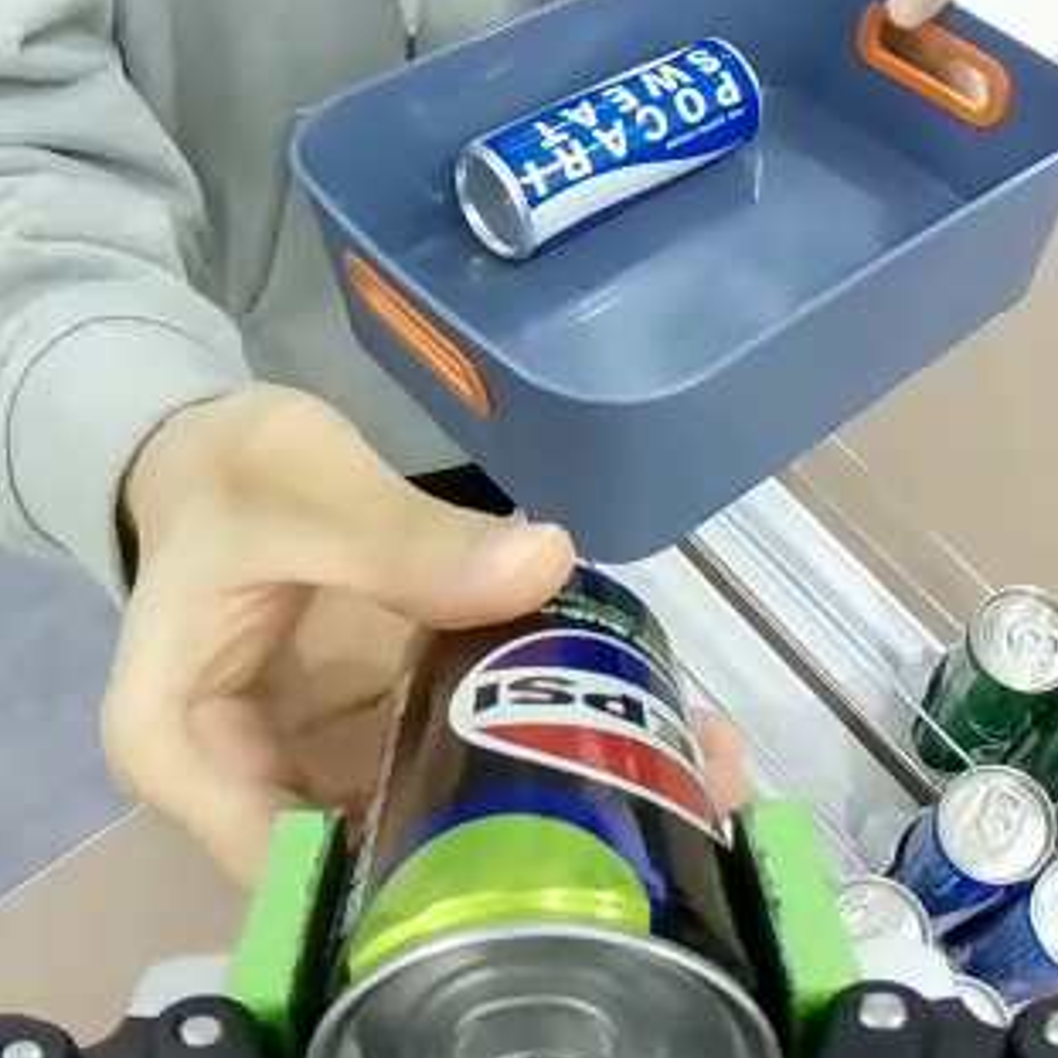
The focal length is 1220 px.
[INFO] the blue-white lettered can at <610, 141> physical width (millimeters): 51
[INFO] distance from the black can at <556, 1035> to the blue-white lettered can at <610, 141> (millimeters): 421
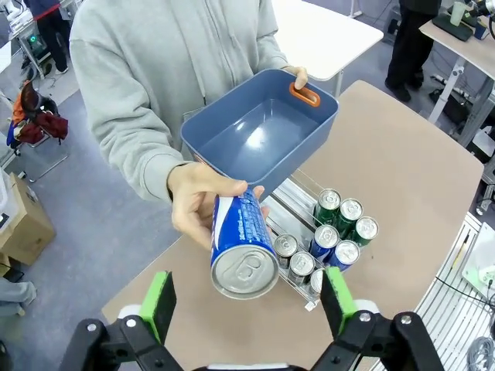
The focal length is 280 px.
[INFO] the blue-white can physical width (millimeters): 48
